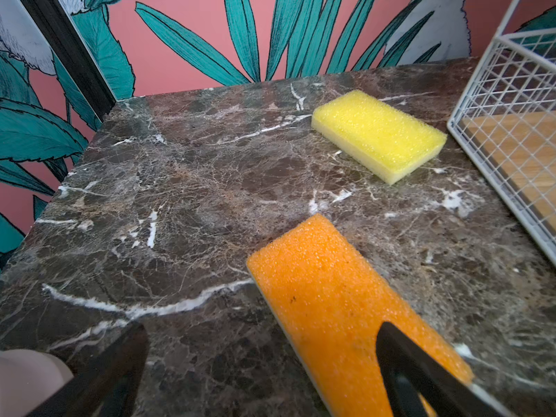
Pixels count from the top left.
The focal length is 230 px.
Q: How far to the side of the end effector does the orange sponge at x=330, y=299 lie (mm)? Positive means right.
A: 42
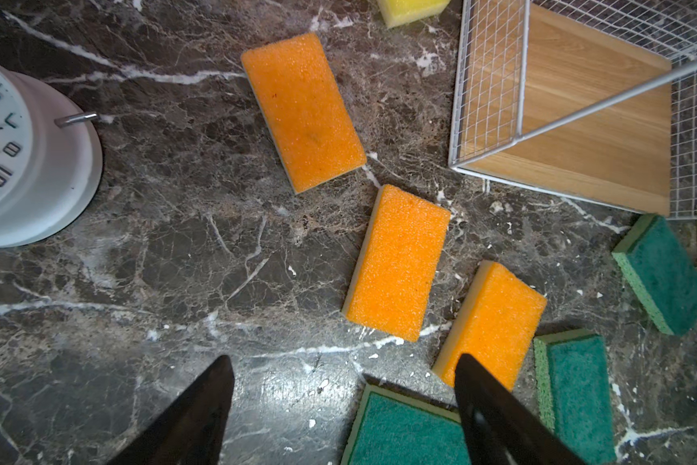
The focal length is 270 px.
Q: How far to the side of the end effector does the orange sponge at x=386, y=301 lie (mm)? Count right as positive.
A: 38
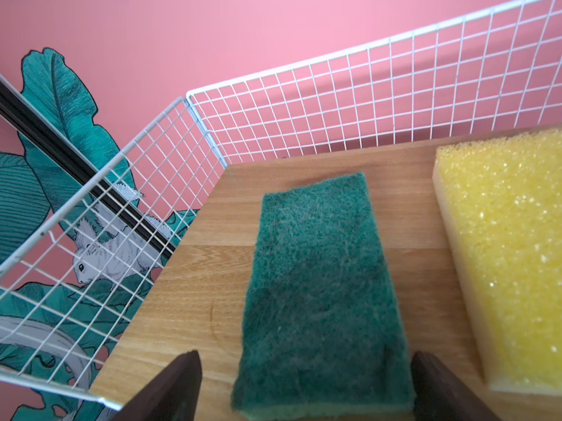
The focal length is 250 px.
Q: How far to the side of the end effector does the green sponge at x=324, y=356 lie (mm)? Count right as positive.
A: 8
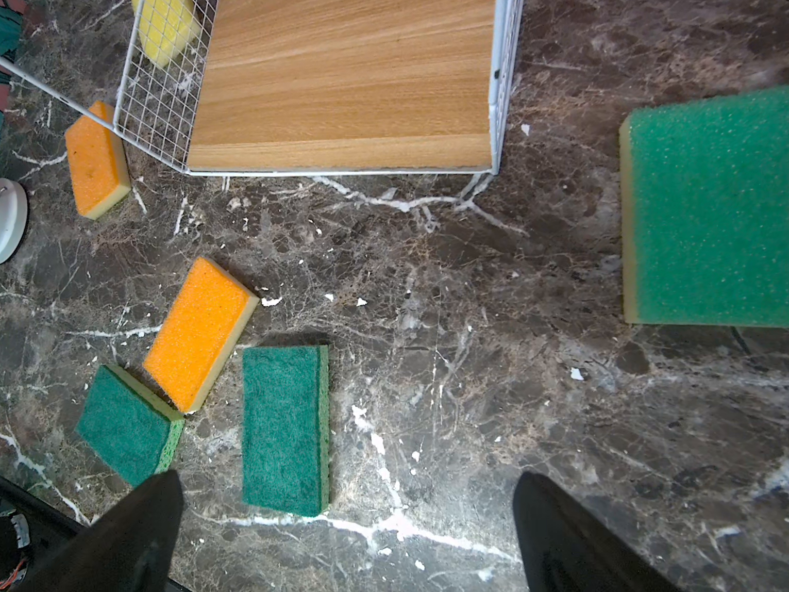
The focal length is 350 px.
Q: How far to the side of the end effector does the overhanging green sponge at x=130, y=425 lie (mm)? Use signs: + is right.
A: -207
